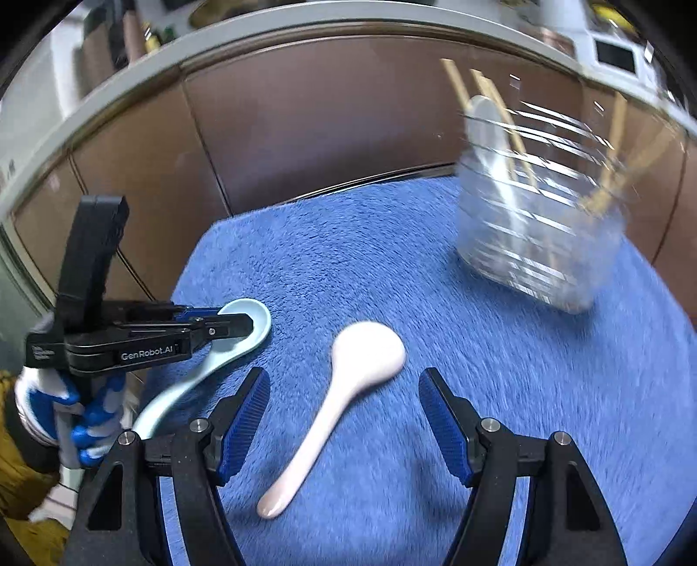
Estimate how far from the lens point (241,157) is. I need it in centimeters.

Estimated at 38.6 centimetres.

Say whether point (389,426) is located less than 30 centimetres from the camera that shot this. Yes or no?

Yes.

I want to know how far point (495,169) is from the camera. I need it in centimeters.

Close to 14.9 centimetres.

Along the viewing direction, how far away is point (236,267) (centimeters)?

The depth is 28.4 centimetres.

Measure the straight-line distance from point (236,267) to point (462,337). I need it in centimeters.

Estimated: 24.1 centimetres.

i need the depth for point (462,337)
I need it in centimeters.

About 18.2 centimetres from the camera.

How far off is point (295,407) from whoever took this picture (centimeters)?

16.6 centimetres, roughly.

camera to point (423,480) distance pls
I need it in centimeters.

It's roughly 12.2 centimetres from the lens.

